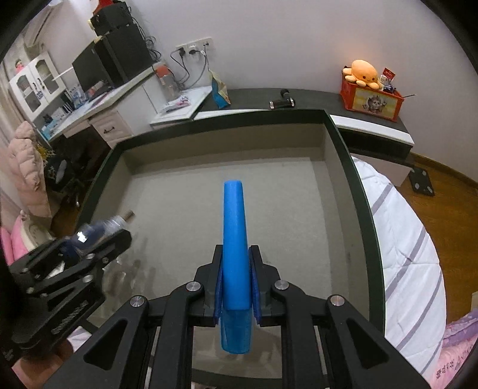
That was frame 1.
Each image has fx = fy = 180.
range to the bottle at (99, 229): 13.7 cm
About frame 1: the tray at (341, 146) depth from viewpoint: 13.4 cm
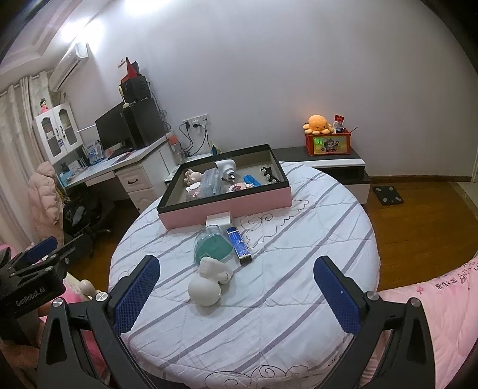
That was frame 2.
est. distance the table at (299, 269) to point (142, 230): 36.5 cm
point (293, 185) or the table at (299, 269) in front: The table at (299, 269)
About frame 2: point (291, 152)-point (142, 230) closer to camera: Point (142, 230)
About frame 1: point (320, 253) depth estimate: 14.3 cm
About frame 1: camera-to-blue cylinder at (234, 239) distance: 10.3 cm
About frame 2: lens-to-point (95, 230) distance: 169.2 cm
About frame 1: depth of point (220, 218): 18.1 cm
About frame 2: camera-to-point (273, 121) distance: 130.6 cm
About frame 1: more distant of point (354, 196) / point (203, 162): Point (203, 162)
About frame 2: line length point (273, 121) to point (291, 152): 27.9 cm
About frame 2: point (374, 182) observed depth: 137.1 cm
